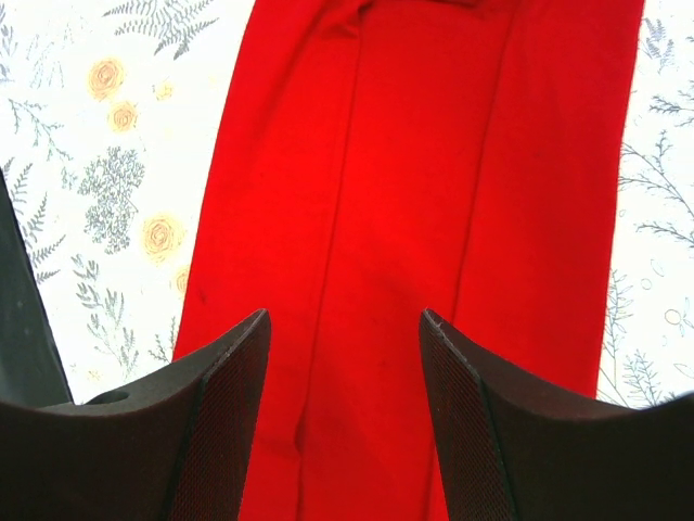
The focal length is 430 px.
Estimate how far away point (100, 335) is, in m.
0.31
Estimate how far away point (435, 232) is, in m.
0.27
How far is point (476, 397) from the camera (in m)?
0.08
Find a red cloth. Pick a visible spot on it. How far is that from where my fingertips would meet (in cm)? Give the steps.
Where the fingertips would meet: pixel (343, 320), depth ≈ 14.9 cm
Red cloth: pixel (418, 151), depth ≈ 27.7 cm
Ahead = object depth − fingertip depth = 27.7 − 14.9 = 12.8 cm
Right of the fingertips ≈ 4.7 cm
Down from the fingertips ≈ -9.3 cm
Total distance = √(ahead² + right² + down²) = √(12.8² + 4.7² + (-9.3)²) = 16.5 cm
